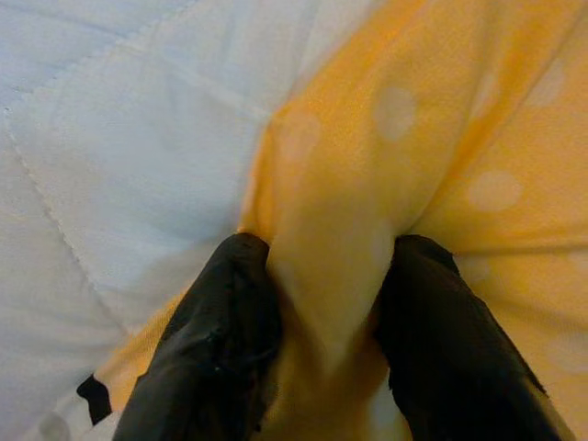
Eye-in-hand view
Prompt: Taking depth into account, what's the distance between the point at (x=518, y=262) and the point at (x=482, y=253)?
Response: 9 mm

Prompt: Give me the range from the camera to the point at (x=489, y=35).
Response: 75 mm

Prompt: Say the depth of the point at (x=399, y=29).
Response: 75 mm

Prompt: Depth of the point at (x=503, y=16) from the viewer?
Response: 74 mm

